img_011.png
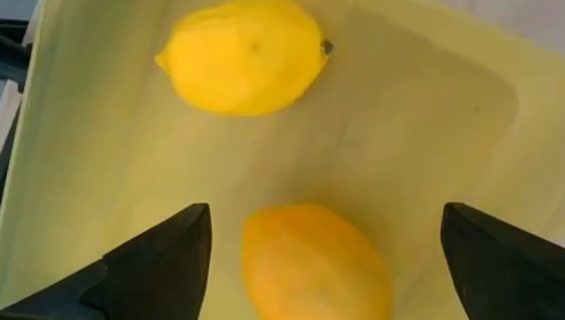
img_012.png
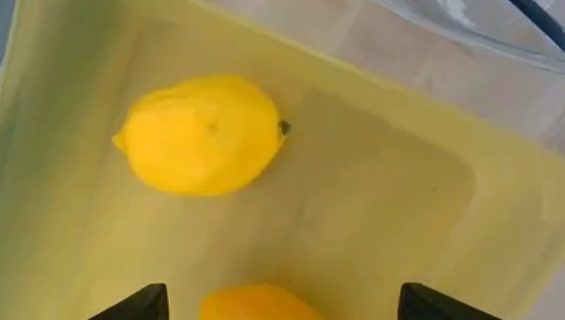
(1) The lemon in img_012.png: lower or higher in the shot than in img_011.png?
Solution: lower
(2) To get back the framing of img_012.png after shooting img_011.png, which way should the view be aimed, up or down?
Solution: up
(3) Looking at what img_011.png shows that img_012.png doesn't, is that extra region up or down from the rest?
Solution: down
